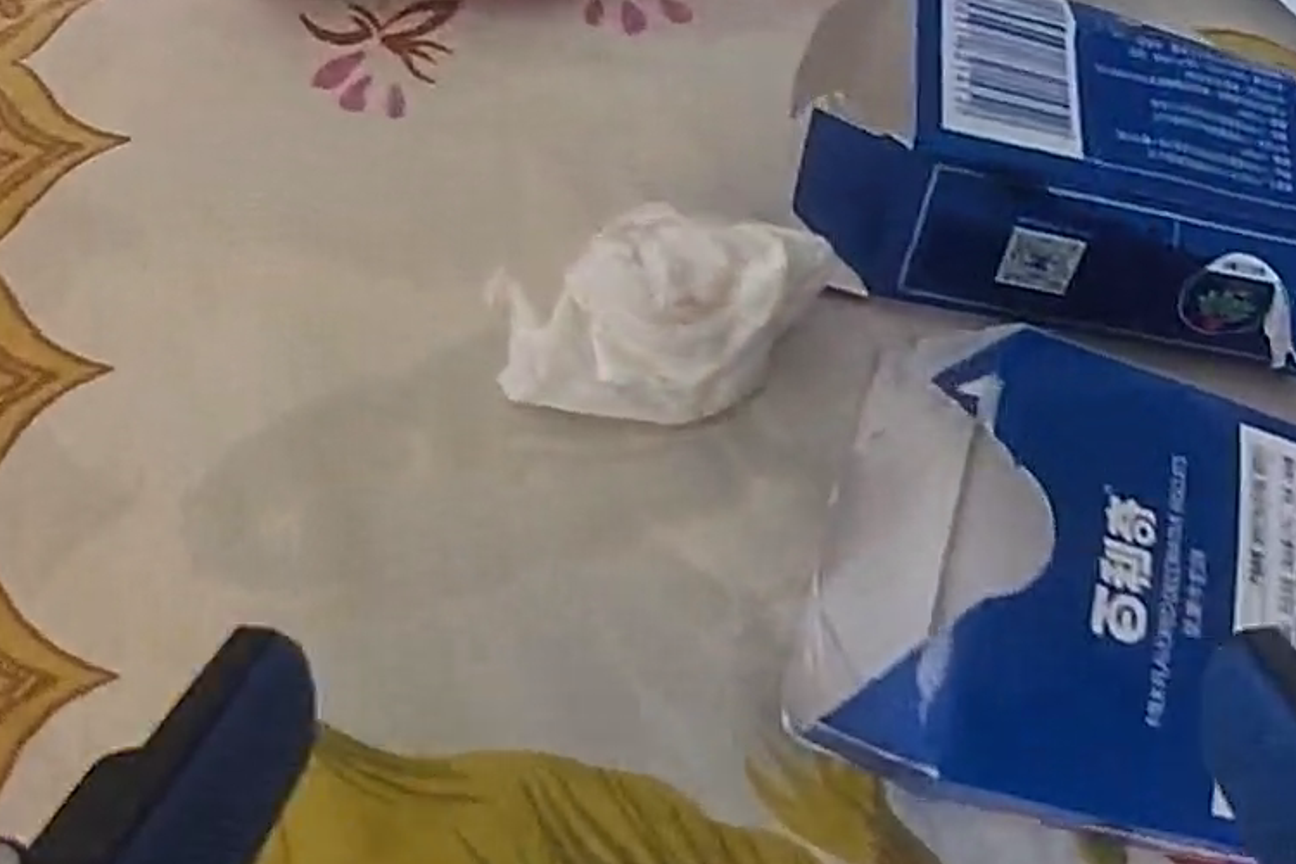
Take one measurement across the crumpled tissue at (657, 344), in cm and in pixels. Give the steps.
Real size ≈ 4.1 cm
Edges: (646, 426), (678, 209)
Size in pixels = √((678 - 646)² + (426 - 209)²) = 219 px
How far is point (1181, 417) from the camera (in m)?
0.193
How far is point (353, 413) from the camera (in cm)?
18.5
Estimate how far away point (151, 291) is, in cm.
18.7
